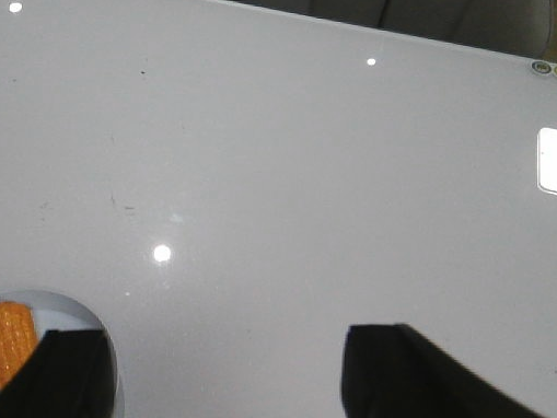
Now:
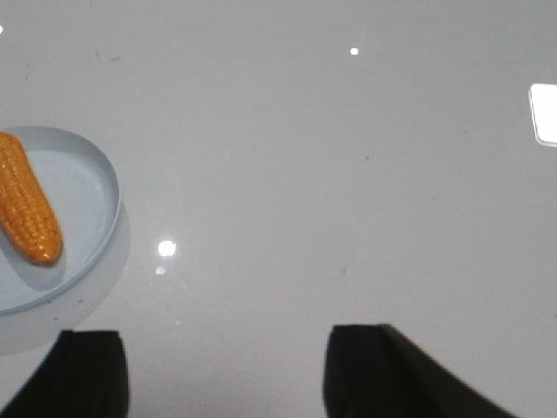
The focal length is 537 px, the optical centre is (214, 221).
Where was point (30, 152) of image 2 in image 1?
[37, 308]
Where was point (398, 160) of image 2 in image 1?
hidden
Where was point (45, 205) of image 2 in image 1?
hidden
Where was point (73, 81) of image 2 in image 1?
[87, 228]
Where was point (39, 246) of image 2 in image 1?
out of view
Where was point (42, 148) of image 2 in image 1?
[49, 305]
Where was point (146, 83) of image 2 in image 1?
[155, 240]
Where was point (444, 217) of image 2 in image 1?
out of view
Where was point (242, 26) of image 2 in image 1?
[253, 184]
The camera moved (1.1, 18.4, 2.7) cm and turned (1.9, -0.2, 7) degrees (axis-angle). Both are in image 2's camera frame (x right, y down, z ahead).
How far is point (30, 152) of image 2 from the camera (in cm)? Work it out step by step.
Same point in image 1: (37, 308)
Lens distortion: small
Without the rotation = (37, 308) rotated by (-1.9, 0.2, -7) degrees = (51, 347)
Shift in y = 347 - 152 = 195 px
Pixels from centre = 347 - 221 = 126 px
Depth = (focal length · move down - pixels from centre · move ahead) / shift = (537 · 18.4 - 126 · 2.7) / 195 = (9880.8 - 340.2) / 195 = 9540.6 / 195 = 48.9 cm
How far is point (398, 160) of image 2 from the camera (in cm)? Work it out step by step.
Same point in image 1: hidden, so can't triangulate
Depth by eye ≈ 46.7 cm
